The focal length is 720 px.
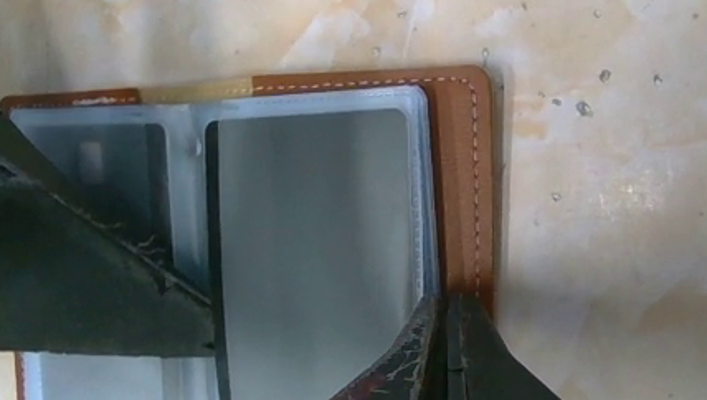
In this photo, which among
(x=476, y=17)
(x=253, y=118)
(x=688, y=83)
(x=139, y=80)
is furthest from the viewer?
(x=139, y=80)

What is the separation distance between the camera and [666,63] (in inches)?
5.03

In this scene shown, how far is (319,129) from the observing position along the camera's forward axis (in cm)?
16.2

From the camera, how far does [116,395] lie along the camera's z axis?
20.9cm

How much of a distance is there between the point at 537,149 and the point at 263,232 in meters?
0.07

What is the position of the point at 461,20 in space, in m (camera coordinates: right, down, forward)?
(0.023, -0.038, 0.151)

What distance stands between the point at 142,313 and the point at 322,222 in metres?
0.05

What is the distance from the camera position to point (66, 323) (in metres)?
0.19

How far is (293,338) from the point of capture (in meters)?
0.17

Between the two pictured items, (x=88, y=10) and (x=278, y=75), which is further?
(x=88, y=10)

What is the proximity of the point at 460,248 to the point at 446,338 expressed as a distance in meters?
0.03

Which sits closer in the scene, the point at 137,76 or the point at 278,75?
the point at 278,75

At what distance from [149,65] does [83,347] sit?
7.5 centimetres

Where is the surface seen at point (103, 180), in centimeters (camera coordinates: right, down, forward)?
(-6.4, -0.5, 19.8)

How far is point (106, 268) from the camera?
17.6cm

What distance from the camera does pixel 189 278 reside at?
0.604ft

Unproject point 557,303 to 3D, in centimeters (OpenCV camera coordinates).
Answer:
(4.2, 2.1, 14.2)

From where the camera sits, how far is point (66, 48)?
22.2 cm

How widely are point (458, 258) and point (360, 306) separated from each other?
0.03 metres

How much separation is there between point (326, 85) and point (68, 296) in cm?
8.0

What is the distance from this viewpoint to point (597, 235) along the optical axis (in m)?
0.14

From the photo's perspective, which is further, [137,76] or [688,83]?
[137,76]

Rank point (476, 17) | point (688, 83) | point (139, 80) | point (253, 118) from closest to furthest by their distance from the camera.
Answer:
point (688, 83) → point (476, 17) → point (253, 118) → point (139, 80)
